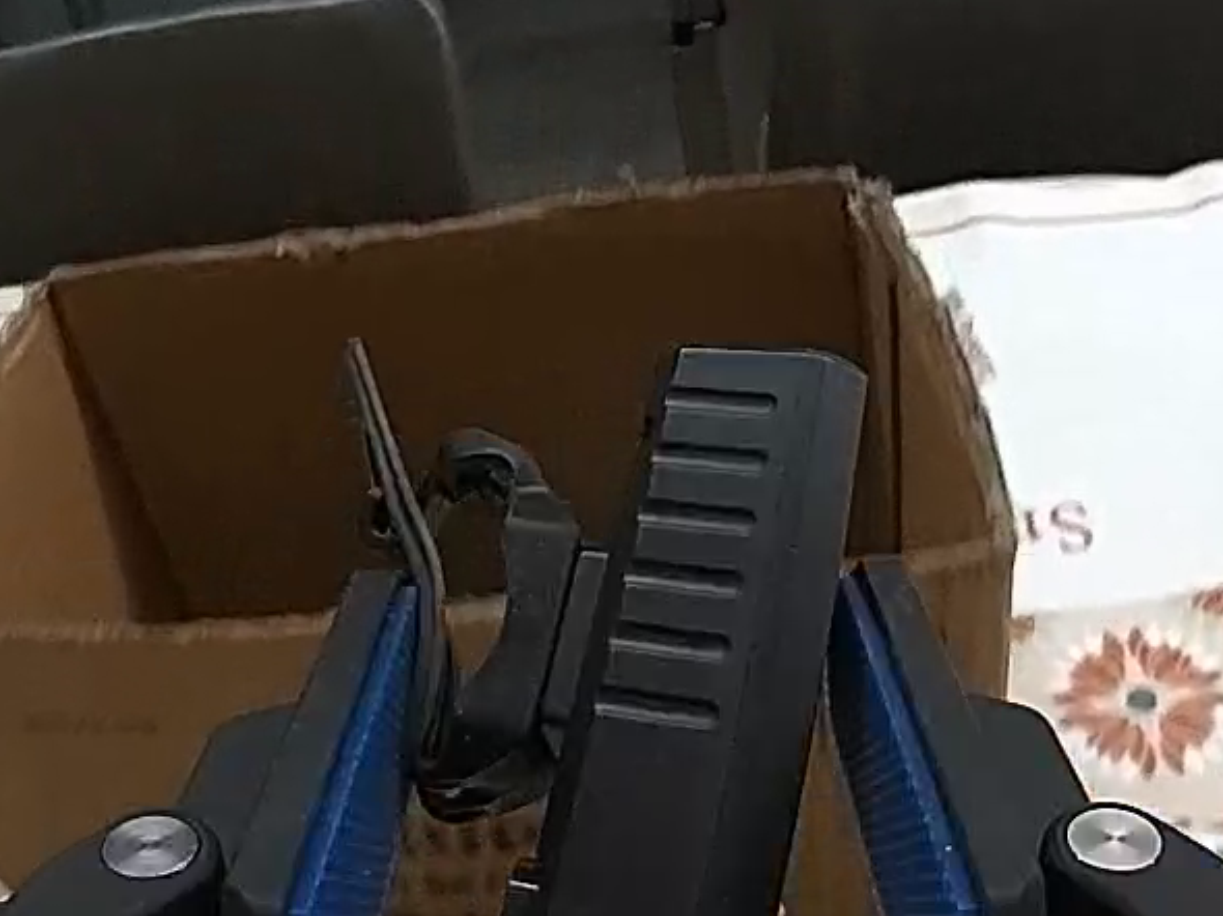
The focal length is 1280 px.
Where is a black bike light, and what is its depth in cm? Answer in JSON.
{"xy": [643, 898], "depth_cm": 9.2}
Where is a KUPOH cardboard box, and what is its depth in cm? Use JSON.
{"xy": [125, 544], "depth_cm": 35.4}
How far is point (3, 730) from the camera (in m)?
0.218
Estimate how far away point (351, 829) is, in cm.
8.4
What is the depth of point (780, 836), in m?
0.096
